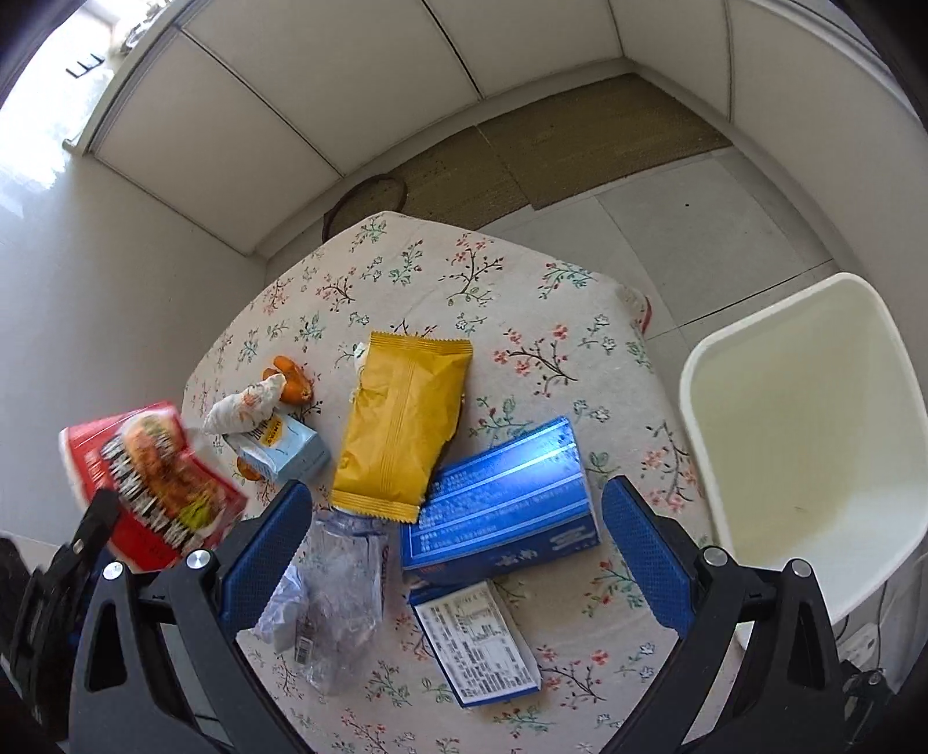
How broad is the yellow packet at (407, 401) in inches? Number only. 2.7
Looking at this photo, is the blue carton at (514, 506) or the yellow packet at (407, 401) farther from where the picture was taken? yellow packet
Compute the depth of the red packet at (178, 506) in camera coordinates. Use inches. Number only. 5.7
